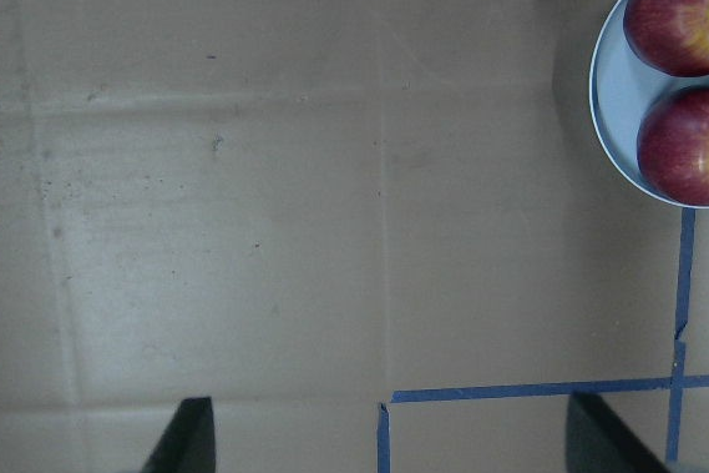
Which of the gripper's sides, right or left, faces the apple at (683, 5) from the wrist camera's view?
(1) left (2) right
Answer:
2
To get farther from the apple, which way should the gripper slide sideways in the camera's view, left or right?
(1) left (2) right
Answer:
1
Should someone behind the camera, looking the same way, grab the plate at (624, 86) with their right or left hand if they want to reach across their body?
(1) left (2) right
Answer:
1
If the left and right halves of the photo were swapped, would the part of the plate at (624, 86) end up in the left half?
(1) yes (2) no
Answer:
1
